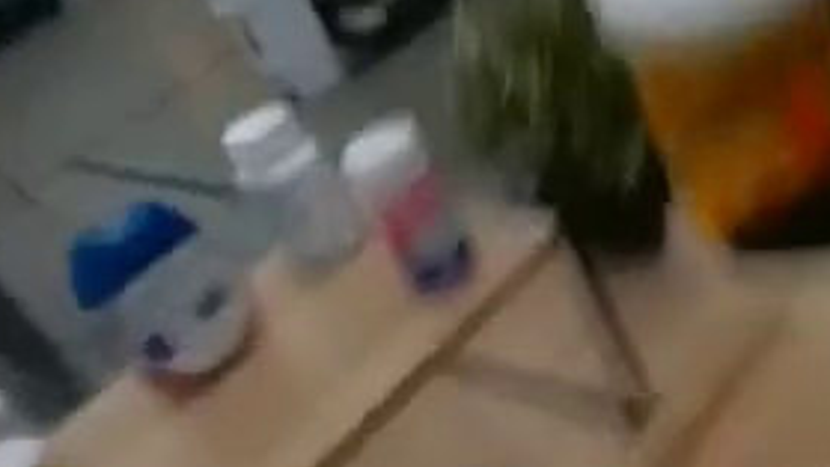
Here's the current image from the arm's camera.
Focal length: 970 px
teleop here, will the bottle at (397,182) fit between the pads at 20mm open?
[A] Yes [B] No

B

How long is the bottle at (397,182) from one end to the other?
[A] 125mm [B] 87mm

B

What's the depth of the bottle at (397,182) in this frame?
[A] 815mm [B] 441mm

B

